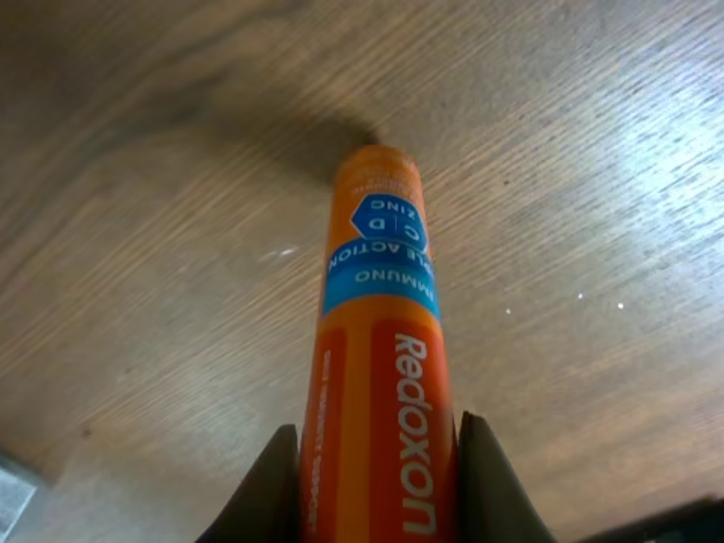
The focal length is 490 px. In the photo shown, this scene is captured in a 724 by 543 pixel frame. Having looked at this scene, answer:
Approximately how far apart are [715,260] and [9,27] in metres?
0.257

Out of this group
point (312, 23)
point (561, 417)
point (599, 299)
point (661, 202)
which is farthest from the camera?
point (561, 417)

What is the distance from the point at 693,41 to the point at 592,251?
7.4cm

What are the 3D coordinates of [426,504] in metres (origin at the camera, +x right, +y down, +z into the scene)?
(0.008, 0.031, 0.064)

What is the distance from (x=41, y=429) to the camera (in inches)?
9.69

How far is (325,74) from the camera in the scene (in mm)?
154

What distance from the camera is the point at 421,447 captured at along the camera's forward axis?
72 mm

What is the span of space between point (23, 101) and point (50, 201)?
0.036 metres

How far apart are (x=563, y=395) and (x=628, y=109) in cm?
13.0

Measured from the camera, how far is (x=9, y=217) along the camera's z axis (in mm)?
182

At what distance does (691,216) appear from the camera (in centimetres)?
17.8

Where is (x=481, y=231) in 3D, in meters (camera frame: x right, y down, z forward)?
(0.044, -0.015, 0.183)

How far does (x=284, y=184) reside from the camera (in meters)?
0.174

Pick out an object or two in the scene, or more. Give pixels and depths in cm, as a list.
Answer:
- orange Redoxon tube (377,362): 8.3 cm

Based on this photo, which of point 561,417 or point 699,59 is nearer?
point 699,59

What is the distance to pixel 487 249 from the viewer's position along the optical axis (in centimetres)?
18.7

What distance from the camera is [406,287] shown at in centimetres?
10.0

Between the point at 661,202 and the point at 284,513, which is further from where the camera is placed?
the point at 661,202
